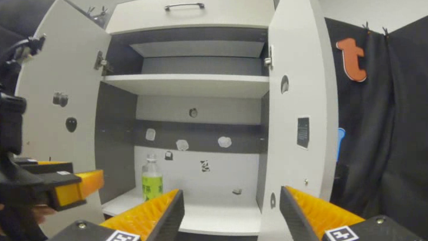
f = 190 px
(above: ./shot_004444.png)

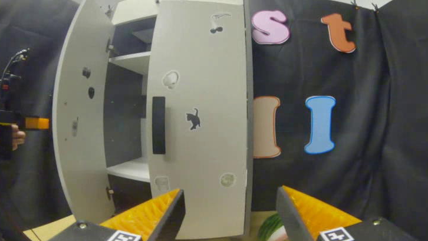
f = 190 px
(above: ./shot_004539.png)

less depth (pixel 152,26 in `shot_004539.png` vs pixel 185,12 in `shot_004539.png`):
Pixel 185,12 in `shot_004539.png`
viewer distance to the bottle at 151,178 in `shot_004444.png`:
48 cm
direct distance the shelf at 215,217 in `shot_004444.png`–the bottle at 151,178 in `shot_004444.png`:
25 cm
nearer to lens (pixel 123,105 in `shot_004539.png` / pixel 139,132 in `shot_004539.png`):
Pixel 123,105 in `shot_004539.png`
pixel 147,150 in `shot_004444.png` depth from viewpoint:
72 cm
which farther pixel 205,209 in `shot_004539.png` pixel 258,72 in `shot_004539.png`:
Pixel 258,72 in `shot_004539.png`
